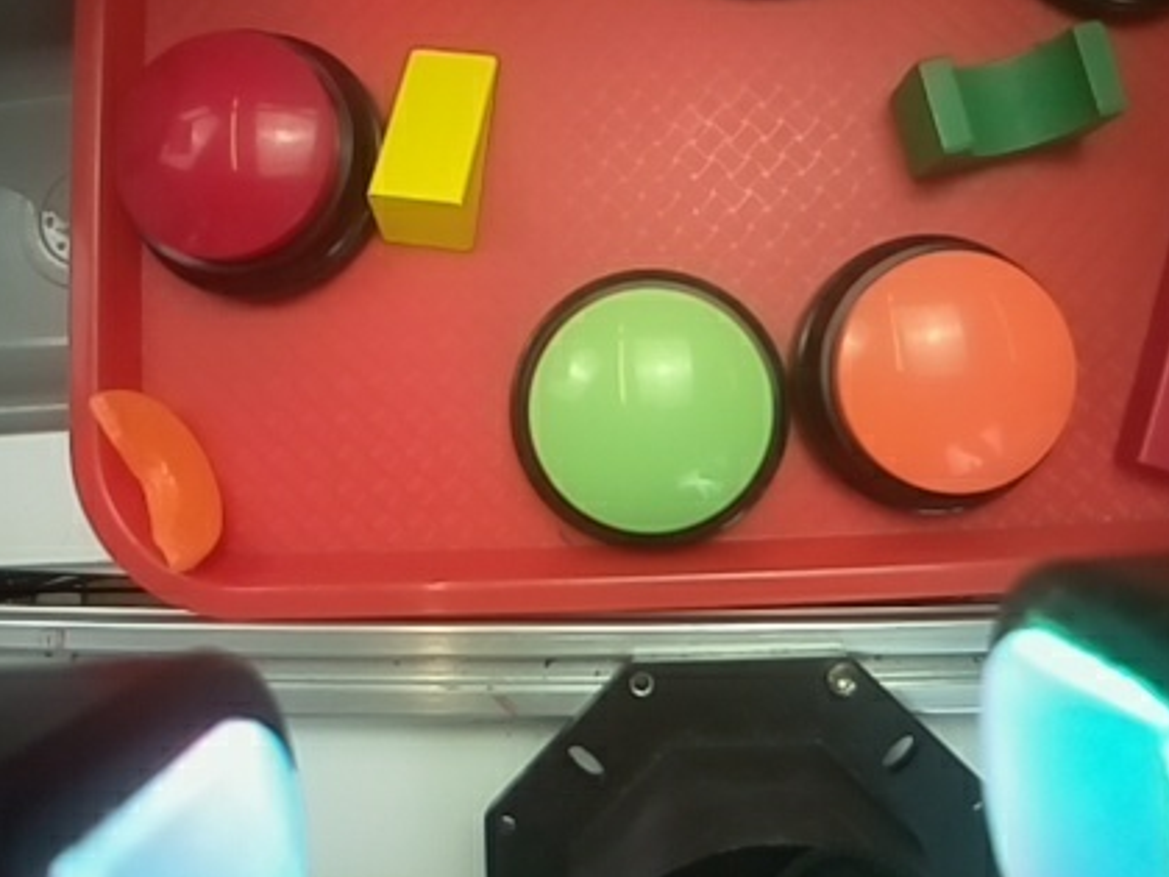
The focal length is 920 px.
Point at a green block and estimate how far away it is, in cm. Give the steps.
Pixel: (1000, 96)
Edges: (898, 126), (1117, 73)
Apparent size = √((1117 − 898)² + (126 − 73)²) = 225 px
Real size ≈ 6.9 cm
Depth = focal length × real size / apparent size = 920 × 6.9 / 225 = 28.2 cm
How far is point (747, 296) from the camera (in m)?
0.301
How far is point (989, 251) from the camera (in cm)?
28.2
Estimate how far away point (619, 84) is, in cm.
30.5
